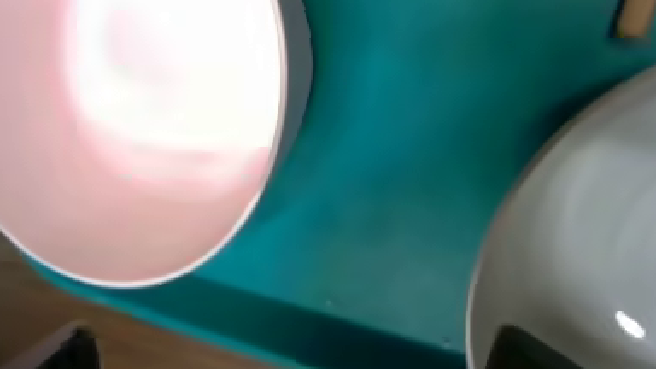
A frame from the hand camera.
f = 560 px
Tell me if the pink bowl at (106,69) is nearer to the camera than 20 in. Answer yes or no. yes
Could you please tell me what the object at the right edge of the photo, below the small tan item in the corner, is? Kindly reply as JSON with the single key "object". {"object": "bowl"}
How far is the surface at (246,137) to the surface at (595,366)? Use inches. roughly 4.7 in
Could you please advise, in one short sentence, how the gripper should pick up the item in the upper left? Please grip it gently by the rim, with one finger inside and one outside, and lift it slowly while keeping it level.
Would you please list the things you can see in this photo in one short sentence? I can see a pink bowl, a greyish-white bowl, a teal tray-like surface, part of a small tan object, a brown wood-like surface and dark gripper tips.
Compute the norm of the vector from the pink bowl at (106,69) to the surface at (374,26). Use inches. roughly 3.8 in
